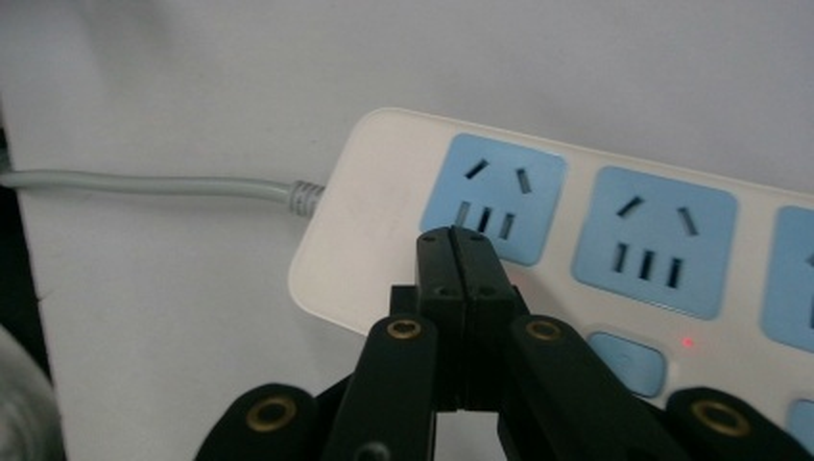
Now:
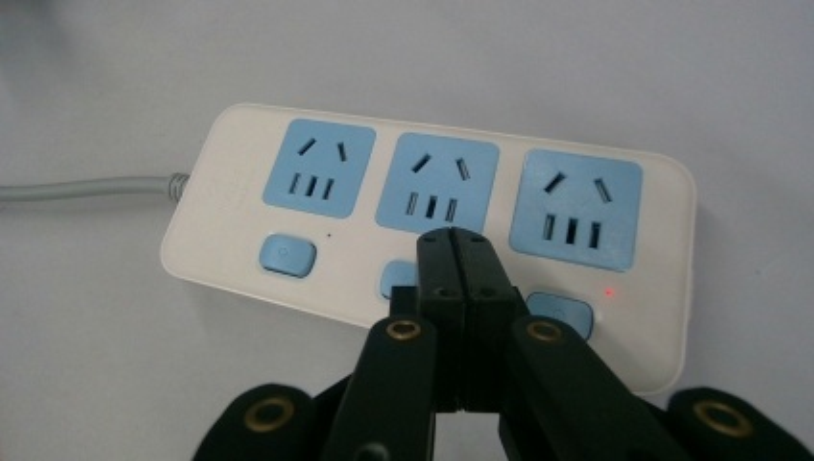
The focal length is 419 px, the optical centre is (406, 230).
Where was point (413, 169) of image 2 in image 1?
[619, 214]
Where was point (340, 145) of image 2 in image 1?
[521, 172]
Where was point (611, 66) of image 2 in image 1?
out of view
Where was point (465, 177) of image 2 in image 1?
[691, 232]
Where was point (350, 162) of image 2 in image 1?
[535, 195]
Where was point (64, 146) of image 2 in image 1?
[155, 132]
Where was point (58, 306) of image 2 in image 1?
[143, 315]
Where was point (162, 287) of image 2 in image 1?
[265, 308]
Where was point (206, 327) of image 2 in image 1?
[318, 364]
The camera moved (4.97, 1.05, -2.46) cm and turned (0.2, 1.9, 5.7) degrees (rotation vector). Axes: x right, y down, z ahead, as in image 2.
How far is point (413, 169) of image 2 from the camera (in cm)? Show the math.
Same point in image 1: (619, 214)
Lens distortion: small
With the camera's turn undone = (619, 214) rotated by (-0.2, -1.9, -5.7) degrees = (599, 196)
Disparity in x = 599 - 413 = 186 px
Pixels from centre = 599 - 406 = 193 px
Depth = (focal length * move right - pixels from centre * move ahead) / disparity = (419 * 4.97 - 193 * (-2.46)) / 186 = (2082.43 - (-474.78)) / 186 = 2557.21 / 186 = 13.7 cm
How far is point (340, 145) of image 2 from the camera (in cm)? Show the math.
Same point in image 1: (521, 172)
Lens distortion: small
With the camera's turn undone = (521, 172) rotated by (-0.2, -1.9, -5.7) degrees = (500, 164)
Disparity in x = 500 - 340 = 160 px
Pixels from centre = 500 - 406 = 94 px
Depth = (focal length * move right - pixels from centre * move ahead) / disparity = (419 * 4.97 - 94 * (-2.46)) / 160 = (2082.43 - (-231.24)) / 160 = 2313.67 / 160 = 14.5 cm
